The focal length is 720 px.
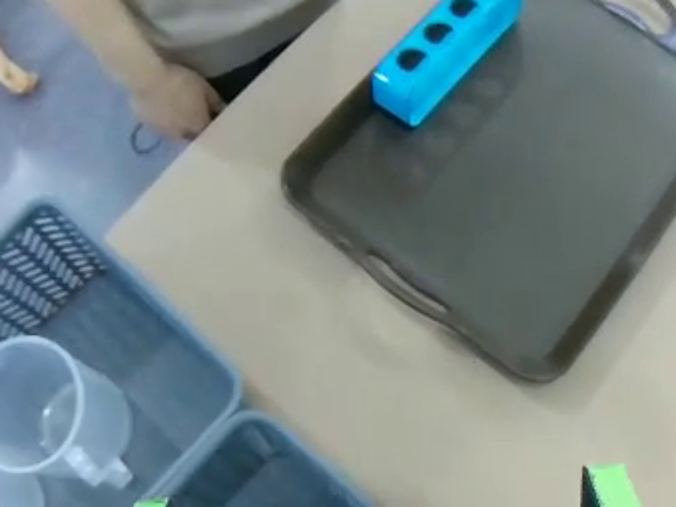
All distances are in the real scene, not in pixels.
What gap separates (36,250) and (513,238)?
1.271ft

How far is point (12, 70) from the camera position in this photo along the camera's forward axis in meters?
1.792

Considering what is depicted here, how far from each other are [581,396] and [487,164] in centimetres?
21.3

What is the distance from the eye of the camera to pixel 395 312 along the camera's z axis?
1.921 ft

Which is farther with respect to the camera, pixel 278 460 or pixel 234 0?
pixel 234 0

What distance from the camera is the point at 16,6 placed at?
1.985 meters

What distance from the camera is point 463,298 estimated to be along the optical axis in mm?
581

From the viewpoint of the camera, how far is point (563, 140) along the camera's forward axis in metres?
0.626

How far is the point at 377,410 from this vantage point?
55.9 centimetres

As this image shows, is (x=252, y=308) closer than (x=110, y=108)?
Yes

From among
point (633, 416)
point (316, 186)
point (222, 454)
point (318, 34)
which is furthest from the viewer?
point (318, 34)

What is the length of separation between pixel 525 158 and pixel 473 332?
17.0 cm

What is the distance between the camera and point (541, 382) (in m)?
0.527

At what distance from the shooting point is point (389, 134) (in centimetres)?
64.0

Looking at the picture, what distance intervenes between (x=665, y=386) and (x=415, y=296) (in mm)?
222

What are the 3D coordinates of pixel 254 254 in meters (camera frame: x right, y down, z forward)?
(-0.071, 0.001, 0.613)

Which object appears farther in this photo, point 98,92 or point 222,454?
point 98,92

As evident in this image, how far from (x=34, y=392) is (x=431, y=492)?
33.0 centimetres

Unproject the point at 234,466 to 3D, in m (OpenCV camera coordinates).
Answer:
(-0.072, 0.148, 0.487)

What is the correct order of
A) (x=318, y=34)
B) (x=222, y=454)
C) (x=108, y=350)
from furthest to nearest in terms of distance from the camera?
(x=318, y=34) → (x=108, y=350) → (x=222, y=454)

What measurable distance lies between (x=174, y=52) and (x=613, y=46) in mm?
451

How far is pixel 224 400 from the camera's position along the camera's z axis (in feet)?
1.835

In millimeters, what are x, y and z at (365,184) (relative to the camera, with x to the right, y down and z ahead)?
(24, -60, 624)
